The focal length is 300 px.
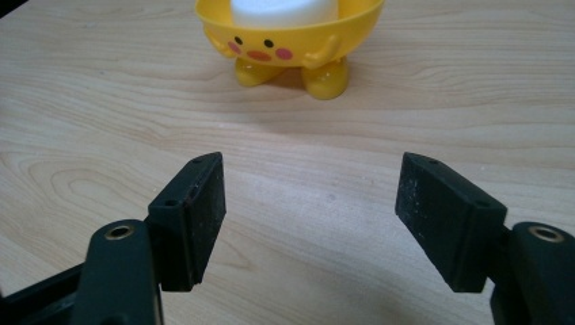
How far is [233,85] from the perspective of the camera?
0.751 feet

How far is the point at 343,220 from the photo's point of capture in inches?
5.78

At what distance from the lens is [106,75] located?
0.284 m

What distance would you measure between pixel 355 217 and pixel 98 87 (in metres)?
0.265

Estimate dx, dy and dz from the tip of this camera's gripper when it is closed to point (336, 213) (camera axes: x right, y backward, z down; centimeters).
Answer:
(1.7, -3.7, 1.9)

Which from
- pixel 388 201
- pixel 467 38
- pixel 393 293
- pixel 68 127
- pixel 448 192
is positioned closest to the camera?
pixel 448 192

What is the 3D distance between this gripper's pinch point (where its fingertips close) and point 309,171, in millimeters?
56

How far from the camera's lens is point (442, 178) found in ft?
0.265

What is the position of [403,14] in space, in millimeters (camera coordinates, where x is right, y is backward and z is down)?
(95, -238, -121)

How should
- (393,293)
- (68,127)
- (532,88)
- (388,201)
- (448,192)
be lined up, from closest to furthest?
(448,192) → (393,293) → (388,201) → (532,88) → (68,127)

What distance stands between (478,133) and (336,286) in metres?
0.112

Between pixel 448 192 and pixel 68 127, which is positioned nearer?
pixel 448 192

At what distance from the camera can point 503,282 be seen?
2.58 inches

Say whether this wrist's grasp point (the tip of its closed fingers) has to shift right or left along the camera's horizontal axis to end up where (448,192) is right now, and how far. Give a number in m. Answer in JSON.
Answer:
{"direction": "right", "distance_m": 0.033}

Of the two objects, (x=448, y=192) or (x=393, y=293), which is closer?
(x=448, y=192)

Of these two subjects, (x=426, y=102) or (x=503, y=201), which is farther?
(x=426, y=102)

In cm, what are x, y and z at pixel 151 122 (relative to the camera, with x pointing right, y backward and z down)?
(-10.4, -22.4, -3.0)

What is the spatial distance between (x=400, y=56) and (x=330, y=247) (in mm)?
147

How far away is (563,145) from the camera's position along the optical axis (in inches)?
5.71

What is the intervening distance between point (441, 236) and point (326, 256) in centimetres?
6.8

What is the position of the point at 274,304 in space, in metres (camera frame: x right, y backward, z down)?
(-0.006, -0.131, 0.064)

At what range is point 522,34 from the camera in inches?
7.71

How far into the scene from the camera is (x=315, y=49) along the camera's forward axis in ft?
0.534

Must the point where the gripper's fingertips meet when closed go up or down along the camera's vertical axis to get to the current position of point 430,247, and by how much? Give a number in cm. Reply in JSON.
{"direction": "down", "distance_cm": 1.8}

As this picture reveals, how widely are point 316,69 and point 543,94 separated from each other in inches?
5.08

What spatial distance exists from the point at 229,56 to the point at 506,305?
0.187m

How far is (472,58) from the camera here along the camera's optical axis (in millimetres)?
192
